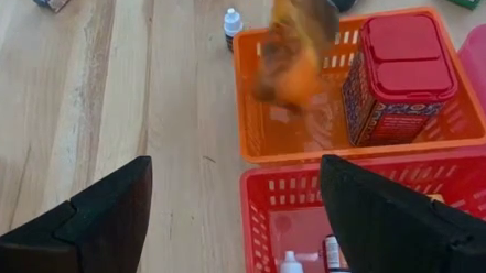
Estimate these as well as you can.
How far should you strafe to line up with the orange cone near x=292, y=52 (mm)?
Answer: 45 millimeters to the right, approximately.
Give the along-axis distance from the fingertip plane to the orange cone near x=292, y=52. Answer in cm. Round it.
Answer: About 12 centimeters.
